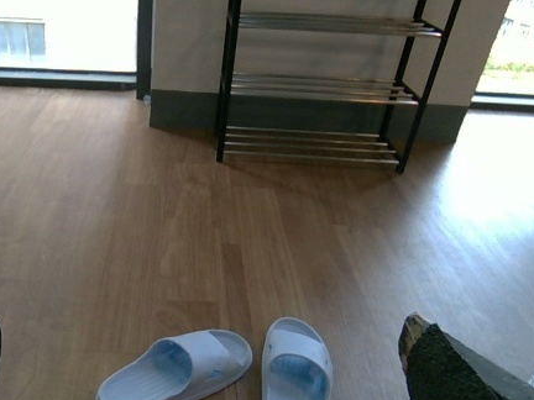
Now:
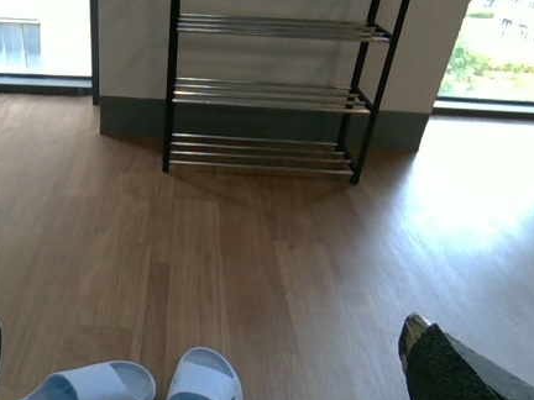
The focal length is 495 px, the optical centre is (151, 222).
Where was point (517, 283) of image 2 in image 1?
out of view
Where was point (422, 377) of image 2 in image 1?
on the gripper
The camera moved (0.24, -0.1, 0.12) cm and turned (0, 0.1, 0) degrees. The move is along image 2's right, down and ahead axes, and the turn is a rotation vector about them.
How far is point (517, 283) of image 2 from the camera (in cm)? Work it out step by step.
In image 1: out of view, so can't triangulate
Depth ~ 90.8 cm
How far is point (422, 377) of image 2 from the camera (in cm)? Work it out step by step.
In image 1: it moves with the camera, so can't triangulate
Depth ~ 9.0 cm
